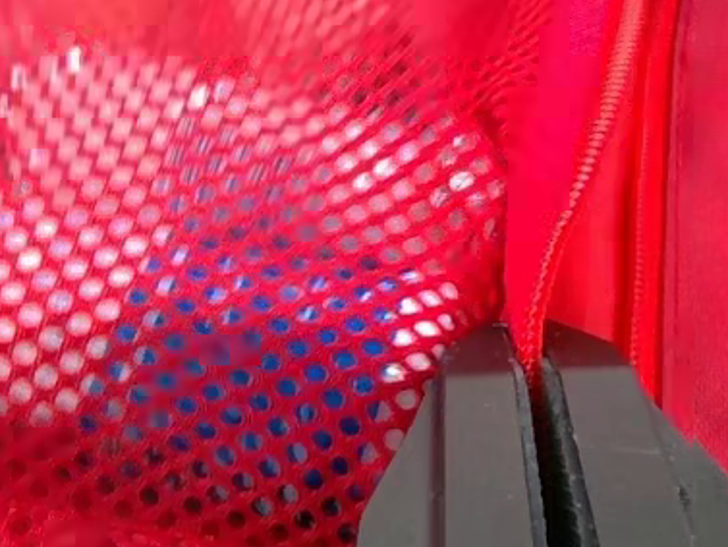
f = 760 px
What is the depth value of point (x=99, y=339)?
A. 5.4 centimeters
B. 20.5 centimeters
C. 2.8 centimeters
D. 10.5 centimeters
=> D
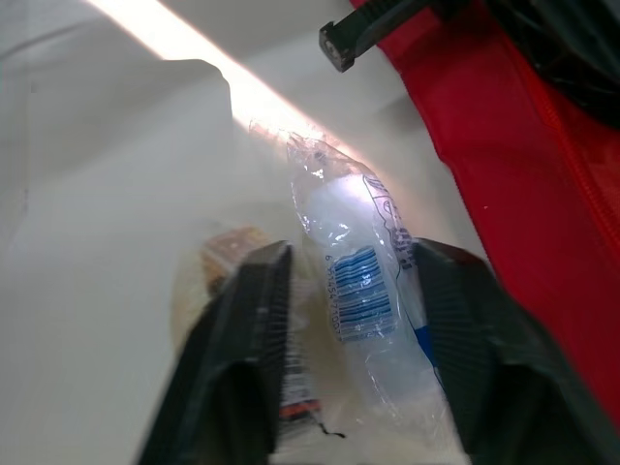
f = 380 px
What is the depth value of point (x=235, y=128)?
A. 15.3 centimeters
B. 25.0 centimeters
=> A
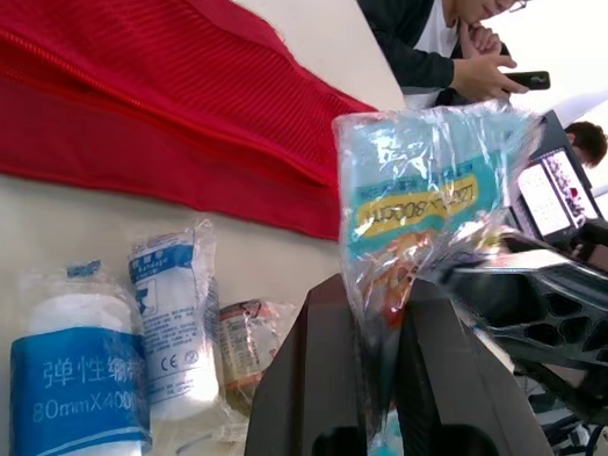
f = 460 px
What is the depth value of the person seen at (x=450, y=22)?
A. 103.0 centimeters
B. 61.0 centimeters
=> A
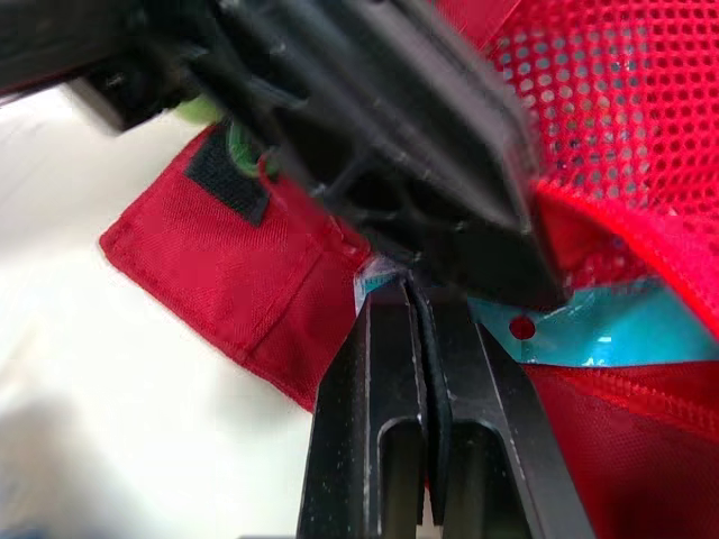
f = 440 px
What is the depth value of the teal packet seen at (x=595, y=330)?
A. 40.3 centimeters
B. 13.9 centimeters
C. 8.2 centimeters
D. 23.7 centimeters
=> C
